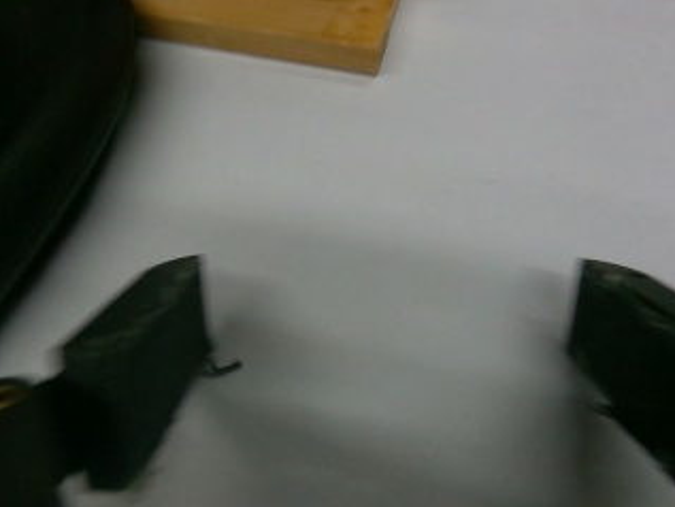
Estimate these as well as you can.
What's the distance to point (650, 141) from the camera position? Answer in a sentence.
Point (650, 141) appears at a camera distance of 131 millimetres.
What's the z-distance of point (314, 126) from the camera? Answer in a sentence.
The camera sees point (314, 126) at a depth of 135 millimetres.
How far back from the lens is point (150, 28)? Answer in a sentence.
The z-distance from the camera to point (150, 28) is 152 millimetres.
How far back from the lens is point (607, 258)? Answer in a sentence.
The distance from the camera to point (607, 258) is 113 millimetres.
